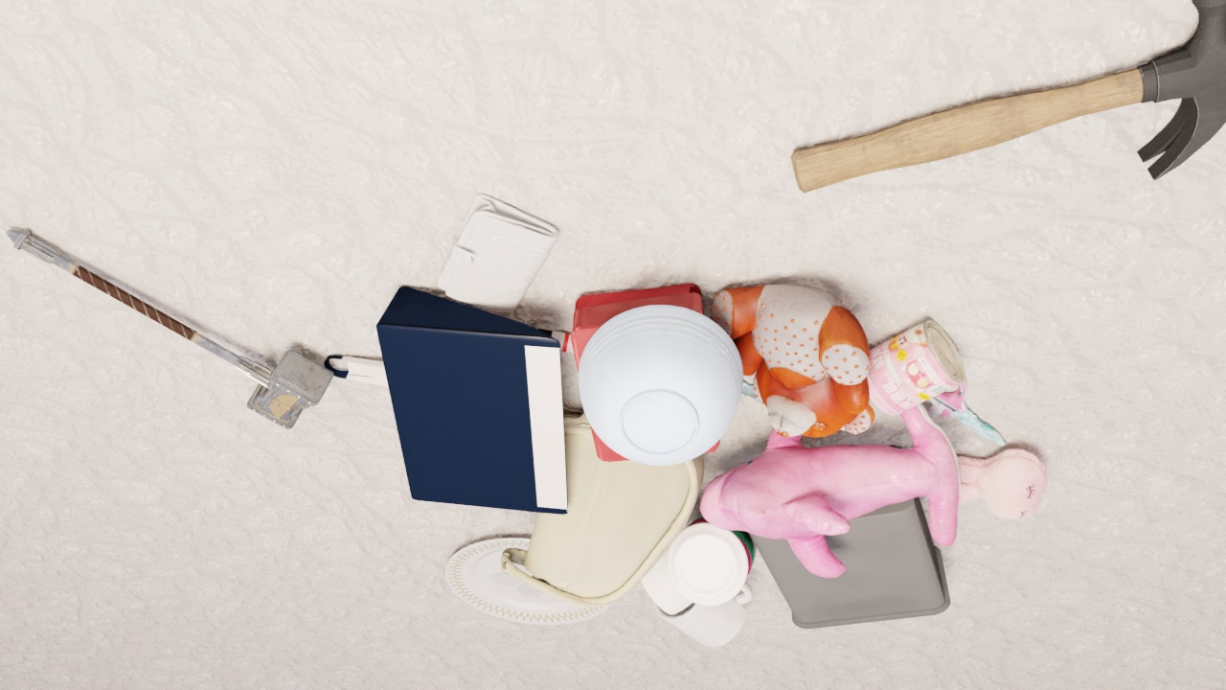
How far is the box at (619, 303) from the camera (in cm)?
84.3
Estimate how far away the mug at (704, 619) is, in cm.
116.4
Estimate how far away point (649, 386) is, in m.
0.725
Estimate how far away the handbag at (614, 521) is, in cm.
98.4
